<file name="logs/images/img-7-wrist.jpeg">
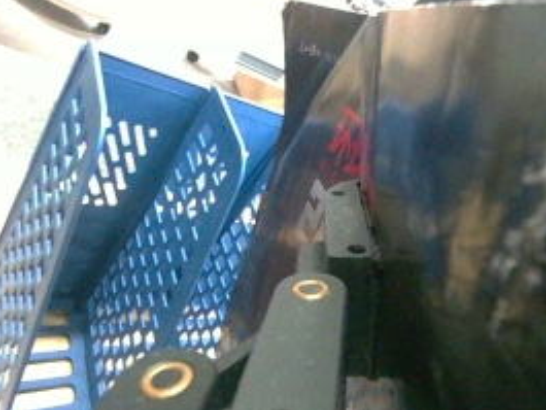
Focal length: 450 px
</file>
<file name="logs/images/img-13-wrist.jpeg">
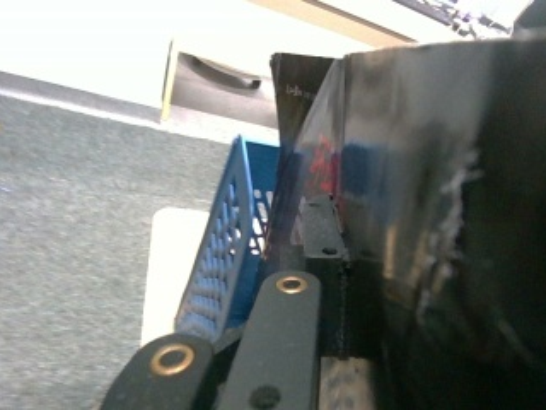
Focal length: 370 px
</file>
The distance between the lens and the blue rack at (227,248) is 9.8 inches.
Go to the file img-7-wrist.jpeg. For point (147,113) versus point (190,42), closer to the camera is point (147,113).
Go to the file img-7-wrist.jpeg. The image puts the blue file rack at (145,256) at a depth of 14.2 inches.
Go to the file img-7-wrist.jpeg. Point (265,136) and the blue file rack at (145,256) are 5.3 inches apart.
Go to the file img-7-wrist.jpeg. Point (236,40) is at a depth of 67.5 inches.
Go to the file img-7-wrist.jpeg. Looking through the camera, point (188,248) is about 12.3 inches away.
